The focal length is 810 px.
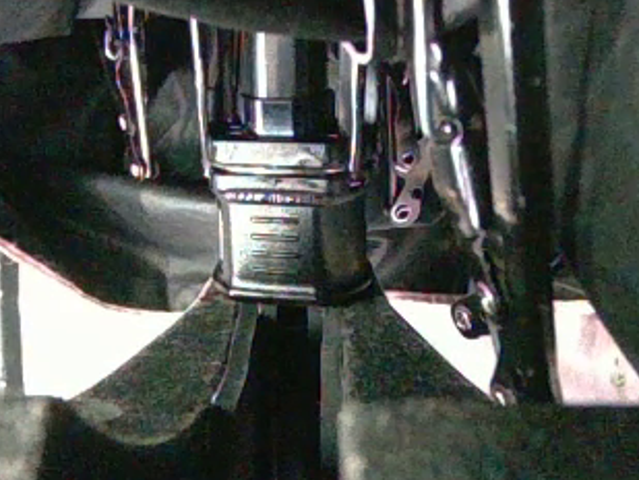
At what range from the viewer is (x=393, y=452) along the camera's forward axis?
0.03 meters

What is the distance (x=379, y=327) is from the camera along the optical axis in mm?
98

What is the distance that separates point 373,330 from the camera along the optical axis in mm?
98

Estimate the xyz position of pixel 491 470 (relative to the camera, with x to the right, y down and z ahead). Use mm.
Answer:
(7, 9, 33)

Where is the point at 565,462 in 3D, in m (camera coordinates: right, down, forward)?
(0.010, 0.009, 0.033)

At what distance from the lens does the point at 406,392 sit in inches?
3.15

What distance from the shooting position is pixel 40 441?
34 mm

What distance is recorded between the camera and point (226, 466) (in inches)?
2.41

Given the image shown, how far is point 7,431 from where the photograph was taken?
0.03 m

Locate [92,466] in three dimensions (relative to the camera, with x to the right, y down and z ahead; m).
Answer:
(-0.011, 0.011, 0.040)

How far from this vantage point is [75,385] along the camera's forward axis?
0.28m

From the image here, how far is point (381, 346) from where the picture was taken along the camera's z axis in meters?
0.09
